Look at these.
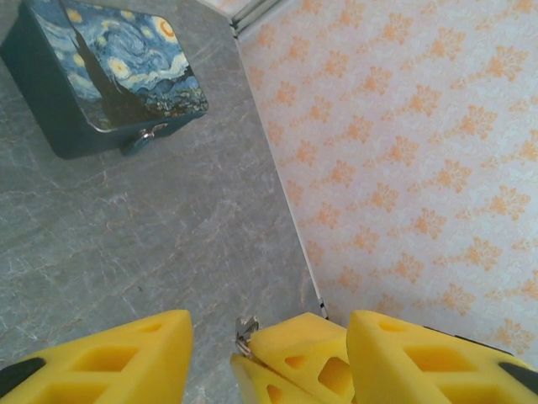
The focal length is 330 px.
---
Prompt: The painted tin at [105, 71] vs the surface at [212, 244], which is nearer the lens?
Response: The painted tin at [105, 71]

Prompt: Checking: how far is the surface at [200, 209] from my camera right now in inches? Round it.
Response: 18 inches

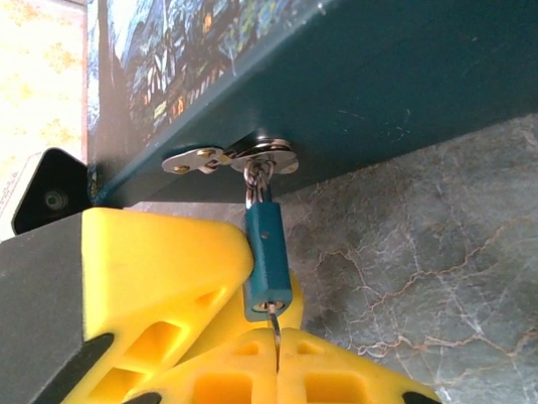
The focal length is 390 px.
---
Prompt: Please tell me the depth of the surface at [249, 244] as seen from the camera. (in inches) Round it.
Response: 4 inches

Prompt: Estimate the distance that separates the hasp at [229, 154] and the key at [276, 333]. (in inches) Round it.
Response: 2 inches

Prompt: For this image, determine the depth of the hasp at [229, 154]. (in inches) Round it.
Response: 4 inches

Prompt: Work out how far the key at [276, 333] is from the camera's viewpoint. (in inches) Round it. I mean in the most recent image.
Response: 3 inches

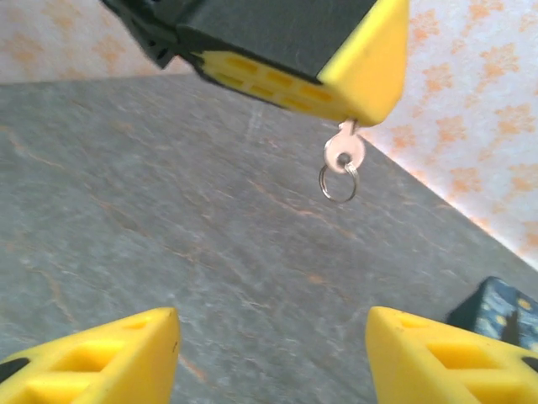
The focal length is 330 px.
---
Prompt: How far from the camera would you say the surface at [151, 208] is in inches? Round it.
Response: 16 inches

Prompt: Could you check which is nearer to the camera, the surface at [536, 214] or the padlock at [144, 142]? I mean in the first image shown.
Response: The padlock at [144, 142]

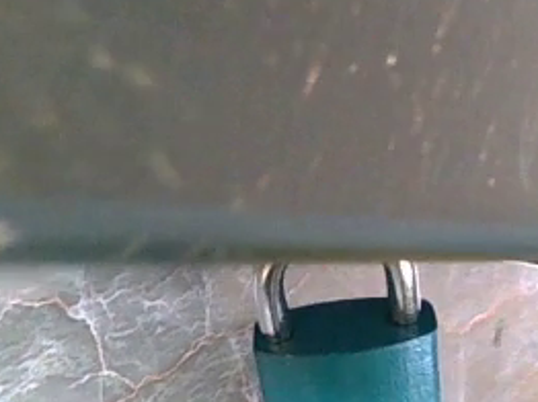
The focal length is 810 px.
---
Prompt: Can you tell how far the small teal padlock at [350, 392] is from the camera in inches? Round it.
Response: 4 inches

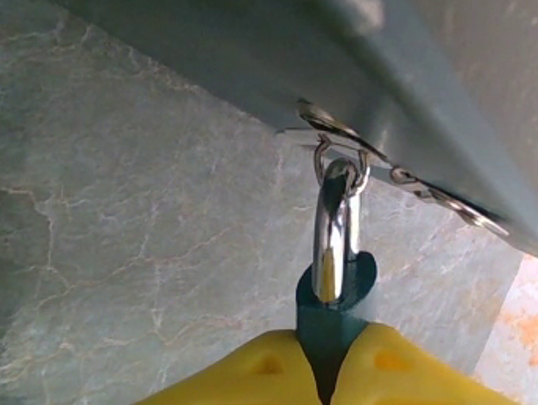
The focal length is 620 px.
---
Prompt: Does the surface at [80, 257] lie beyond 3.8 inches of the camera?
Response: Yes

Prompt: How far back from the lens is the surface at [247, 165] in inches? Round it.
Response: 6 inches

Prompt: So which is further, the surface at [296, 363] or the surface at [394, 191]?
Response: The surface at [394, 191]

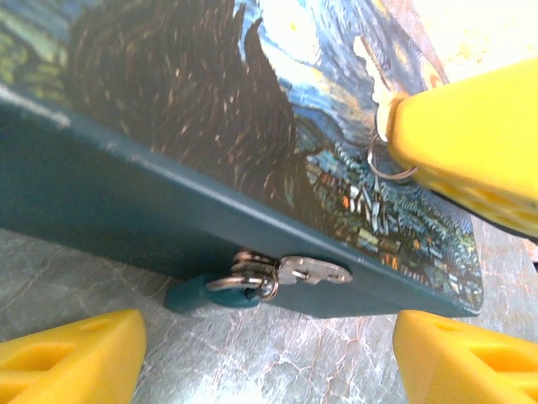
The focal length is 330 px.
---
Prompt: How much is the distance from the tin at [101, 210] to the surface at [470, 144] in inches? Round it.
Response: 3 inches

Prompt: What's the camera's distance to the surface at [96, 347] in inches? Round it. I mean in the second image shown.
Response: 3 inches

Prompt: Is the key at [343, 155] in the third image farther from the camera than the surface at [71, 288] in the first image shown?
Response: No

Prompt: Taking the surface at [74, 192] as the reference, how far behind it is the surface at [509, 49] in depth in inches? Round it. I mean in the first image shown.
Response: 7 inches

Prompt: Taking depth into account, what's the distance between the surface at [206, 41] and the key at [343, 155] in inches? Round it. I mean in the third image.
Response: 2 inches

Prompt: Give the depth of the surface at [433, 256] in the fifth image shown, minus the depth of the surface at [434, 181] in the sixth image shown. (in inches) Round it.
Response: 8 inches

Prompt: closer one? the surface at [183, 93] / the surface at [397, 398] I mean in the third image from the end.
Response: The surface at [183, 93]

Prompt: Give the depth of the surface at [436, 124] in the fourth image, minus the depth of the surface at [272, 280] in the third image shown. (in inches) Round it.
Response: -13 inches

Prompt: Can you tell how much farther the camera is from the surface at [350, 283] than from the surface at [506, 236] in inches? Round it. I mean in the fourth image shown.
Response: 4 inches

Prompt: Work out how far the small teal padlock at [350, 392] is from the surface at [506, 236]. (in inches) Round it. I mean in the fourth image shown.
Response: 2 inches

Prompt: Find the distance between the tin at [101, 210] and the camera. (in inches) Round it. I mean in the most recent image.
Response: 3 inches

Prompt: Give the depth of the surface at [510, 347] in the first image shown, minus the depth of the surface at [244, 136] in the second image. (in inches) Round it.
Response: 18 inches

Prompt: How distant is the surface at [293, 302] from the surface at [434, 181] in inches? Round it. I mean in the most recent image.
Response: 3 inches

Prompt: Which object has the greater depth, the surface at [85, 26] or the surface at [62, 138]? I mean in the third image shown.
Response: The surface at [85, 26]

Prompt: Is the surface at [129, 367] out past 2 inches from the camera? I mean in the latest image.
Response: Yes

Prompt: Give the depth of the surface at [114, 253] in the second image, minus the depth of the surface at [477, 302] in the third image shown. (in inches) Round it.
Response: -10 inches

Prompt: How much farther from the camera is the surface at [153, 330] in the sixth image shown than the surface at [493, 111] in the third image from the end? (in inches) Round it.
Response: 2 inches

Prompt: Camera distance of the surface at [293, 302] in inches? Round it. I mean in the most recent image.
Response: 6 inches

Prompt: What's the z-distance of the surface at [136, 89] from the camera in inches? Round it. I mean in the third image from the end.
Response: 2 inches

